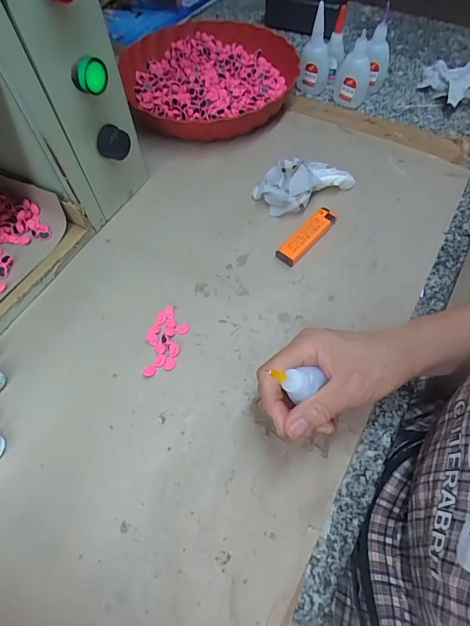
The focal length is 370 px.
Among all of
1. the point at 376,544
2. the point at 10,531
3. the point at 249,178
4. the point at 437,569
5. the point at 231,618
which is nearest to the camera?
the point at 437,569

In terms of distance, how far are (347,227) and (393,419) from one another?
0.684ft

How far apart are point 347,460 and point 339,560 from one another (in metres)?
0.07

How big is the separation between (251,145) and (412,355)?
348 millimetres

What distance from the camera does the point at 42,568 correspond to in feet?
0.88

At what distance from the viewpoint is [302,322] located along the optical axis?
356mm

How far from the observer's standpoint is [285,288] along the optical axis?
375 mm

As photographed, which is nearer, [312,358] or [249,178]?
[312,358]

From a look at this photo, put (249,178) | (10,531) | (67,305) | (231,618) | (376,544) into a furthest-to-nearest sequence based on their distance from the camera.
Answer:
(249,178)
(67,305)
(376,544)
(10,531)
(231,618)

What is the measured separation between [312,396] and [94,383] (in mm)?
194

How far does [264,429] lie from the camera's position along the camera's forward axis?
307 millimetres

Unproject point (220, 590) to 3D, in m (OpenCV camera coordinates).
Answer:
(-0.010, 0.189, 0.252)

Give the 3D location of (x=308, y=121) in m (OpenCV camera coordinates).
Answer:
(0.102, -0.265, 0.510)

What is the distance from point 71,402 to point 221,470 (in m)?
0.14

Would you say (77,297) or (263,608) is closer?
(263,608)

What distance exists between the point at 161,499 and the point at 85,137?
12.88 inches

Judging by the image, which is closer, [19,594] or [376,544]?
[19,594]

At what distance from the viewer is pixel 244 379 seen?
327 millimetres

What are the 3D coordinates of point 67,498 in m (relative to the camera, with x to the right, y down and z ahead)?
(-0.129, 0.144, 0.286)

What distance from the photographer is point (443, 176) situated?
455 mm

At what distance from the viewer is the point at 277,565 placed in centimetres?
26.3

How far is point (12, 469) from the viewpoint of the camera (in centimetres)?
29.7

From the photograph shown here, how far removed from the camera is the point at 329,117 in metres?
0.52
